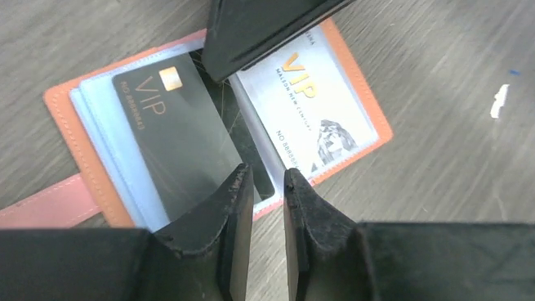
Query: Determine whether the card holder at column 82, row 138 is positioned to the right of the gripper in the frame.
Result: no
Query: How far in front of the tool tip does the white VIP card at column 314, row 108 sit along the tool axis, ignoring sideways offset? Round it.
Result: 5cm
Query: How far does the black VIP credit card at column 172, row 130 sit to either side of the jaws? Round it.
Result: 5cm to the left
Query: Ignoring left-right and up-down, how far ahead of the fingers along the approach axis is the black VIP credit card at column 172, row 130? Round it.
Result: 3cm
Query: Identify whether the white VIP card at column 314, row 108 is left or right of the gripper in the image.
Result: right
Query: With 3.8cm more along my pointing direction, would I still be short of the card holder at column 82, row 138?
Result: no
